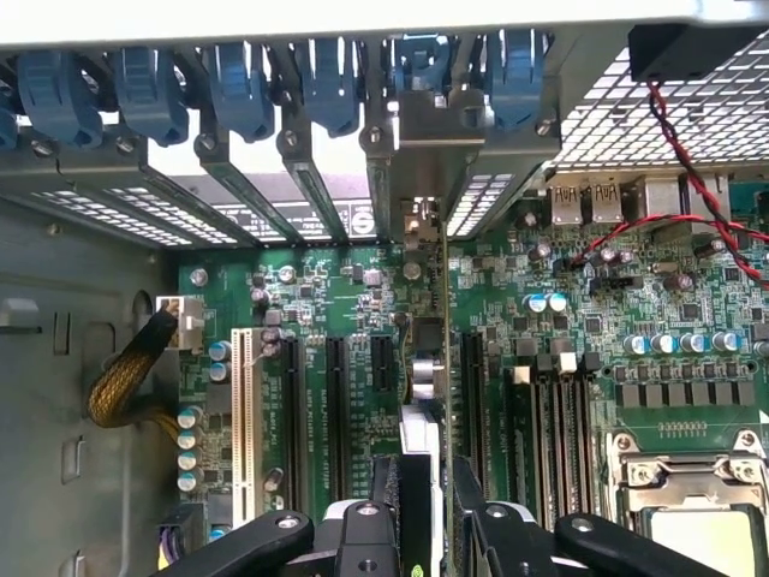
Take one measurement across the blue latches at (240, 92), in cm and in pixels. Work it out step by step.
Actual size ≈ 1.1 cm
Edge pixels: (213, 98), (266, 87)
Apparent size = √((266 − 213)² + (98 − 87)²) = 54 px
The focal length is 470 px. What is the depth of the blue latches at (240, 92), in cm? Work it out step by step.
Distance from the camera = focal length × actual size ÷ apparent size = 470 × 1.1 ÷ 54 = 9.6 cm
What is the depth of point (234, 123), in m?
0.105
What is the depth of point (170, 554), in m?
0.184
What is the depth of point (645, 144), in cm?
16.6
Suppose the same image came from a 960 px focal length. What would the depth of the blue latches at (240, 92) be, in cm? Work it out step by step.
Distance from the camera = focal length × actual size ÷ apparent size = 960 × 1.1 ÷ 54 = 19.6 cm
